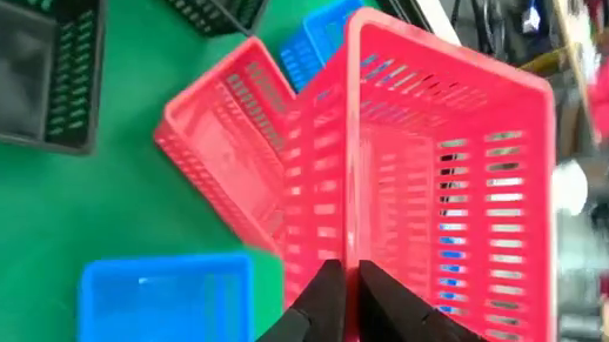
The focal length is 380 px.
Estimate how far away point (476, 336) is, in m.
0.064
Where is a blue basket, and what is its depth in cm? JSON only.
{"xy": [162, 306], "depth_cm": 28.7}
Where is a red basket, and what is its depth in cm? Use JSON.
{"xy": [218, 135], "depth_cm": 33.1}
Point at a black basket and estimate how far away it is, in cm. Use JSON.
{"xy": [17, 44], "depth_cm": 23.2}
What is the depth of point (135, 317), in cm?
27.2
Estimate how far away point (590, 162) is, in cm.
302.3
